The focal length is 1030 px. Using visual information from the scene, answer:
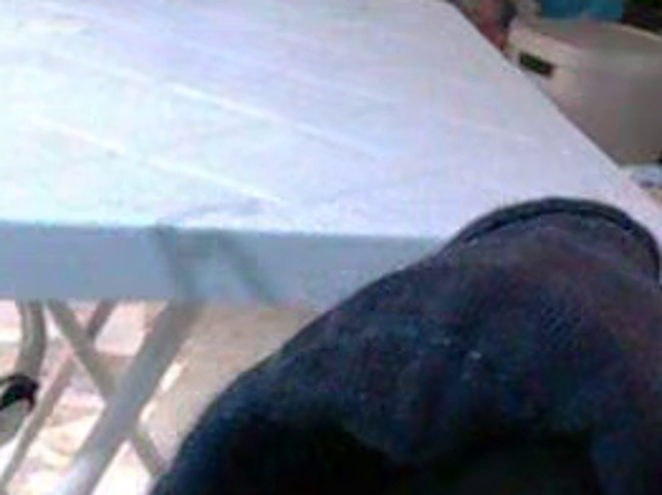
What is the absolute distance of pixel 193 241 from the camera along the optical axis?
51.0cm

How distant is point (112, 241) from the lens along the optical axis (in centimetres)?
50.4

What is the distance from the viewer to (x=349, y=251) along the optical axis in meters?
0.523

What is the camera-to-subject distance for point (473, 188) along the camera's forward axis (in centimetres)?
61.2

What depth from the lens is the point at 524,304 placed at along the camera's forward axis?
6.3cm

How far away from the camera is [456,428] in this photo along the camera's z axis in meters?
0.061

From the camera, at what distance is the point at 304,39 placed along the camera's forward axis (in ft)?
3.069

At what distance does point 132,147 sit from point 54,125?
56mm

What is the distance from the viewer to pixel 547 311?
6.3 centimetres

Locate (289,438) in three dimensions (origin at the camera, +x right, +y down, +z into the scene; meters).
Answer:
(-0.002, 0.012, 0.064)

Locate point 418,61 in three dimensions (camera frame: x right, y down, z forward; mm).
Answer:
(78, -163, 904)

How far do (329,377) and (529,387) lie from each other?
12mm

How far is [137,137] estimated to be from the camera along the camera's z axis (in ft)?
2.072

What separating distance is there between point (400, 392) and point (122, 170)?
1.730ft

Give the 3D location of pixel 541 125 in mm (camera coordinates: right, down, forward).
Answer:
(161, -94, 769)
